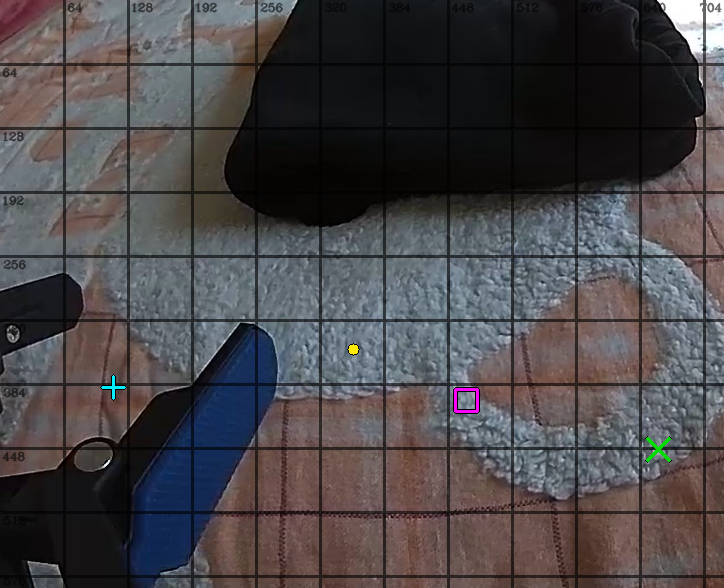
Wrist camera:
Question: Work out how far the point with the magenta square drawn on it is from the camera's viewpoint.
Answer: Close to 18.3 cm.

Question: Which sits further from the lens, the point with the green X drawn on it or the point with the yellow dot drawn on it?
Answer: The point with the yellow dot drawn on it is the more distant one.

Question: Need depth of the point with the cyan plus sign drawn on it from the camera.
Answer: Somewhere near 21.7 cm.

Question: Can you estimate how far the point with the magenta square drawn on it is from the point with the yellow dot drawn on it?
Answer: Around 4.3 cm, point to point.

